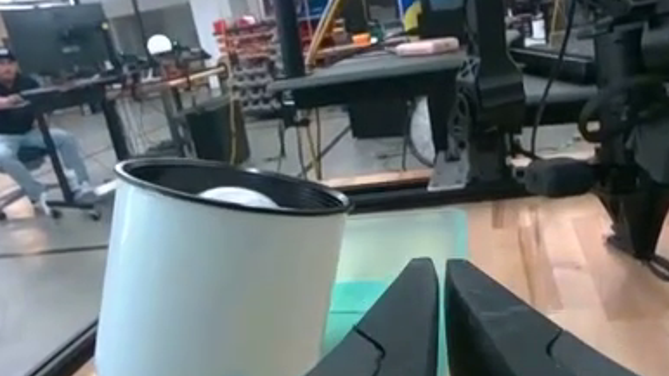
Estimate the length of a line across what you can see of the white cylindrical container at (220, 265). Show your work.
True size ≈ 9.8 cm
Edge pixels: (106, 272), (328, 298)
Size in the image = √((328 − 106)² + (298 − 272)²) = 224 px
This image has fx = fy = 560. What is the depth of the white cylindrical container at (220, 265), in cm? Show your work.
Distance = focal length × true size ÷ size in the image = 560 × 9.8 ÷ 224 = 24.5 cm
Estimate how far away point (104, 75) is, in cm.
359.3
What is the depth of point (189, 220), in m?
0.234
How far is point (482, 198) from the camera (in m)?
0.747
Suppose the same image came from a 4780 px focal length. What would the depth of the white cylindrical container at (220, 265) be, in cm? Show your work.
Distance = focal length × true size ÷ size in the image = 4780 × 9.8 ÷ 224 = 209.1 cm
